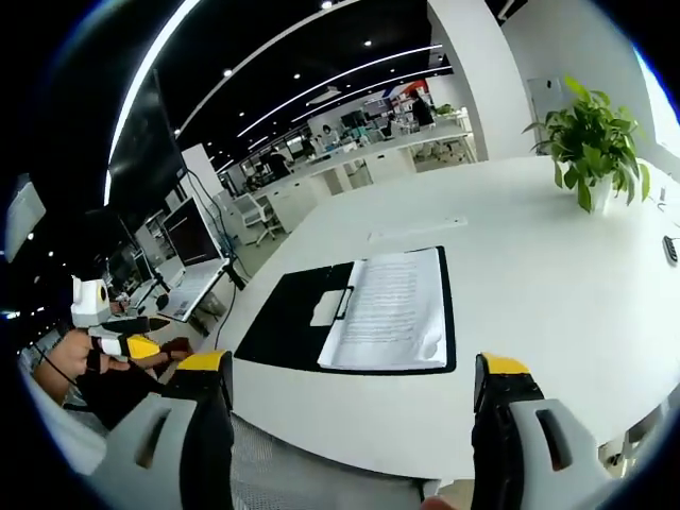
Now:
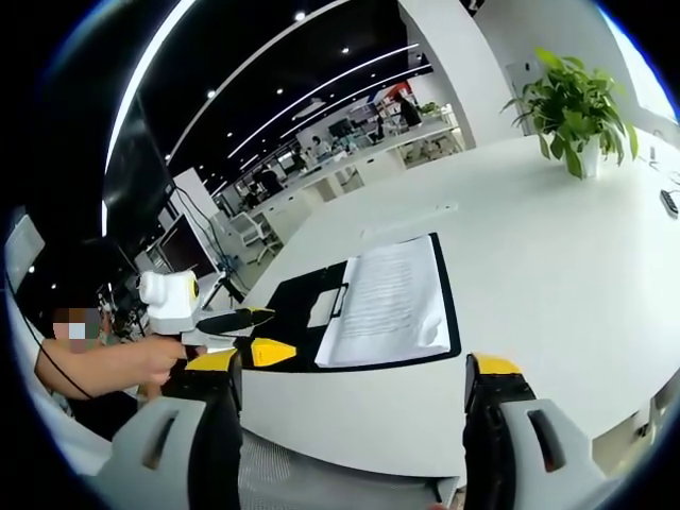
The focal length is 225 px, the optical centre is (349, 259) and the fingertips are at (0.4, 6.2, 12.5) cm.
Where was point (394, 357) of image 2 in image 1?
[395, 366]
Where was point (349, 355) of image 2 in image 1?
[351, 359]
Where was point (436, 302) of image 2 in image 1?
[437, 318]
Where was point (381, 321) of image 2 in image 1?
[385, 330]
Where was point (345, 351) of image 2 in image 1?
[348, 355]
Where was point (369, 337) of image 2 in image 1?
[371, 344]
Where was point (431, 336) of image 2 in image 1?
[430, 352]
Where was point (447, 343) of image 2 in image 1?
[444, 359]
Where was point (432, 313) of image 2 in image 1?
[433, 330]
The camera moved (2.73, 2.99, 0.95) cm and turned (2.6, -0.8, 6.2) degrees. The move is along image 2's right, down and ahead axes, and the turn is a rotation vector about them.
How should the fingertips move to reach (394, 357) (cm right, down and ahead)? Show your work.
In image 1: (395, 366)
Lens distortion: too large to triangulate
Estimated depth ≈ 28.8 cm
Right of the camera ≈ 6.4 cm
Down from the camera ≈ 13.7 cm
From the fingertips = (right, down, depth) - fingertips = (6.4, 13.7, 28.8) - (0.4, 6.2, 12.5) = (6.0, 7.5, 16.3) cm
Would closing now pinch that exact spot? no
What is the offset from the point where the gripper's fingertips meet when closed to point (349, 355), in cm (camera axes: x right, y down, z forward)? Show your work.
In image 1: (351, 359)
Lens distortion: too large to triangulate
Estimated depth ≈ 32.6 cm
Right of the camera ≈ 0.0 cm
Down from the camera ≈ 14.9 cm
From the fingertips = (right, down, depth) - fingertips = (0.0, 14.9, 32.6) - (0.4, 6.2, 12.5) = (-0.4, 8.7, 20.1) cm
Would closing now pinch that exact spot? no
